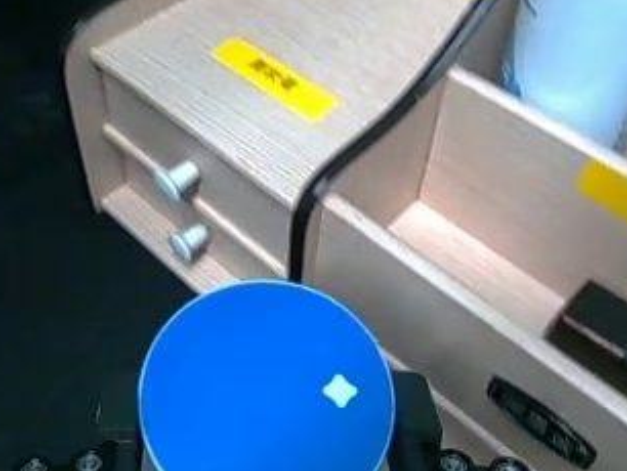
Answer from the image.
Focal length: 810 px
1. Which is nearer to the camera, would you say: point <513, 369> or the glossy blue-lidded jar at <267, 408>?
The glossy blue-lidded jar at <267, 408>
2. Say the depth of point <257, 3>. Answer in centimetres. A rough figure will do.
~30 centimetres
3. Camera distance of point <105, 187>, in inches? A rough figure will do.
~13 inches
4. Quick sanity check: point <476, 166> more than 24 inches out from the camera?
No
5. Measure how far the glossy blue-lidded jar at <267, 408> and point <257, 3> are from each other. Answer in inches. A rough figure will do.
~8 inches
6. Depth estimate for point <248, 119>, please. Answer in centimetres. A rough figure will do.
~26 centimetres
